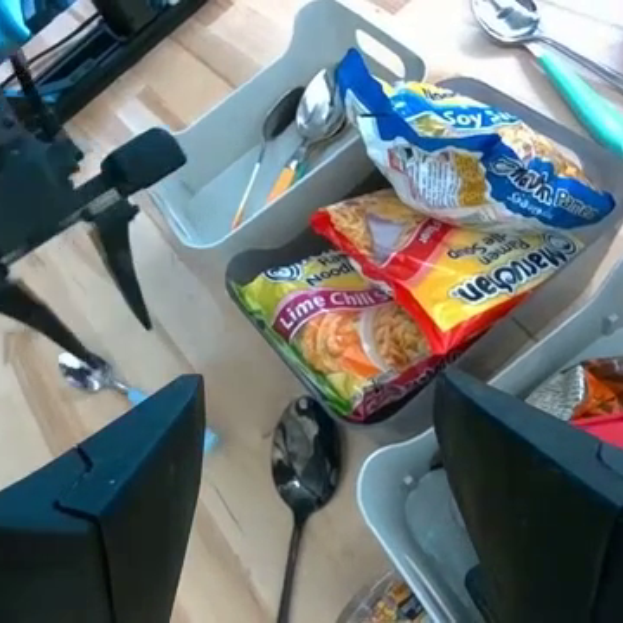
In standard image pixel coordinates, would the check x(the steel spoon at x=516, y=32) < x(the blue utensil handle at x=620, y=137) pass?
yes

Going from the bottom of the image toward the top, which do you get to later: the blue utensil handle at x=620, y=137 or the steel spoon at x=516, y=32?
the steel spoon

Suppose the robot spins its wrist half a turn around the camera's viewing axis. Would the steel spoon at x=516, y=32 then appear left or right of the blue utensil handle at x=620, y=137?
right

